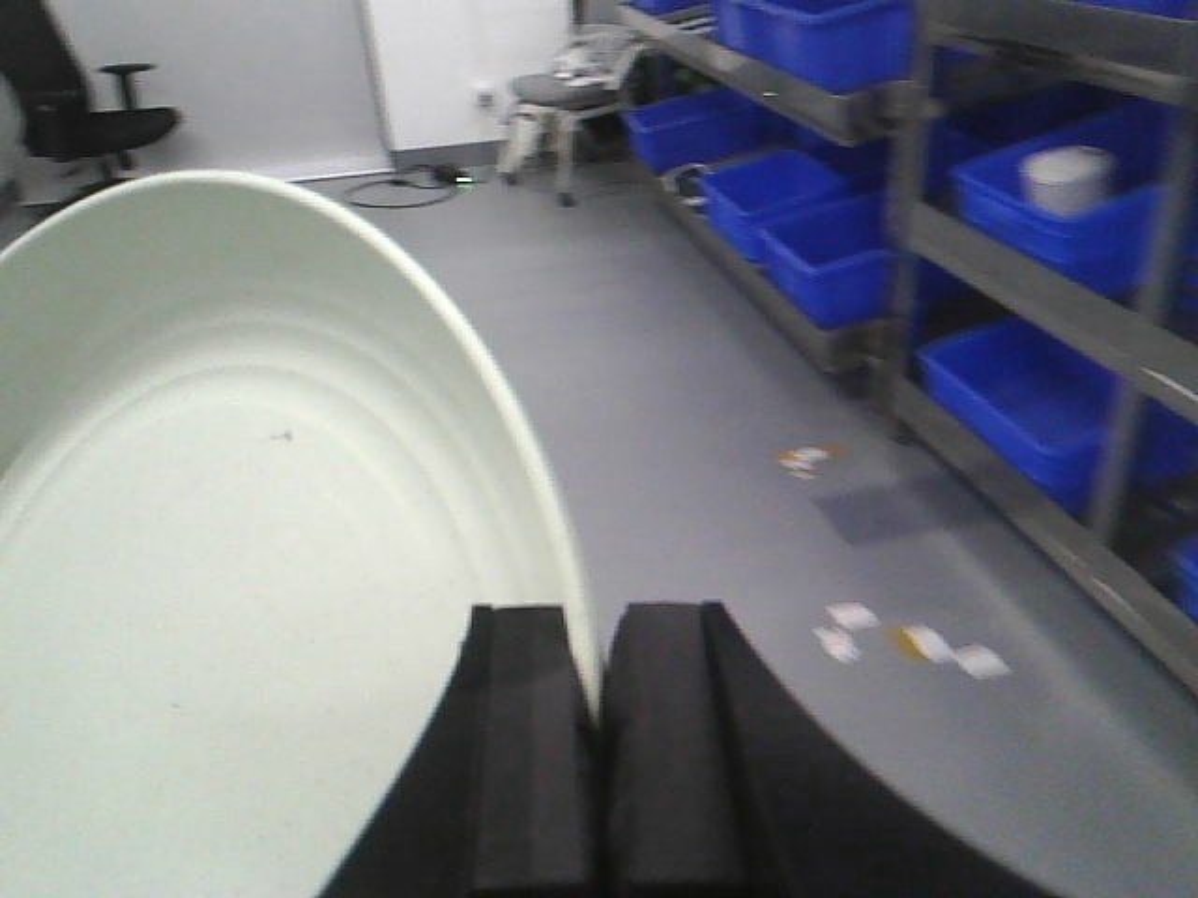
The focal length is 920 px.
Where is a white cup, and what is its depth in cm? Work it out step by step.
Position in the image: (1067, 178)
Edge pixels: (1066, 146), (1066, 216)
Size in pixels = 216 - 146 = 70 px
Actual size ≈ 12.6 cm
Depth = focal length · actual size / size in pixels = 920 · 12.6 / 70 = 165.6 cm
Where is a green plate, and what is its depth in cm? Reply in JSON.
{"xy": [227, 564], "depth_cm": 18.3}
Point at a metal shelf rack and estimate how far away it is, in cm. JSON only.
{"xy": [1049, 302], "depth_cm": 152.2}
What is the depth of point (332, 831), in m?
0.168
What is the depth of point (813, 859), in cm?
6.8
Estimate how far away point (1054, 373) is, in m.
1.895
